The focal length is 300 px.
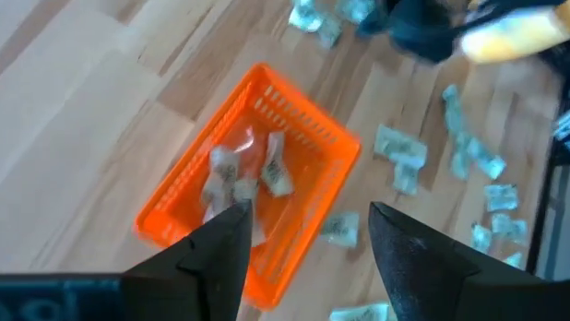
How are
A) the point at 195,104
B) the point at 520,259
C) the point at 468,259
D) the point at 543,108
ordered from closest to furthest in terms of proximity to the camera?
the point at 468,259 < the point at 195,104 < the point at 520,259 < the point at 543,108

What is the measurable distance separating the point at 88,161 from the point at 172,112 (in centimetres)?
7.6

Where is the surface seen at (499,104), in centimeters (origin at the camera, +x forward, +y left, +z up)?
(42.4, -30.8, 8.0)

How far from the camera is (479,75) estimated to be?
1.367ft

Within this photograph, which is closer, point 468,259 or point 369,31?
point 468,259

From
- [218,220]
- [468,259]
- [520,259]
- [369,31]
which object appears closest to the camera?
[468,259]

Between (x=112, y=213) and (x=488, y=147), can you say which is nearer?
(x=112, y=213)

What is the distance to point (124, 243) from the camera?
0.766 feet

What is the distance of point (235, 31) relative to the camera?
294 millimetres

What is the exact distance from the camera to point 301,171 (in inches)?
11.59

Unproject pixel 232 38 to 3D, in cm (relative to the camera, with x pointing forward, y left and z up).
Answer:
(29.2, 5.1, 11.9)

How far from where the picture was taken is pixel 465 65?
408 mm

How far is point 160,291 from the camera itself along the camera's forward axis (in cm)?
4.5

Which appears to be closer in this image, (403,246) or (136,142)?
(403,246)

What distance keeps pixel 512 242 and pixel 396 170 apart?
209mm

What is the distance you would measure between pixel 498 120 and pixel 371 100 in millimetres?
219

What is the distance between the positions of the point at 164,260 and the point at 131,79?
234mm

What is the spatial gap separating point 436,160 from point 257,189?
23.0cm

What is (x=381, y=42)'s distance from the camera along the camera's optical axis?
359 millimetres

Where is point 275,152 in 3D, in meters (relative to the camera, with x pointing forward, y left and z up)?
(0.276, 0.009, 0.007)

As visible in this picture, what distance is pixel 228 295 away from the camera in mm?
80

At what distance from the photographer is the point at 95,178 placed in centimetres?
23.3

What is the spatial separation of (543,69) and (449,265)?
0.589 metres
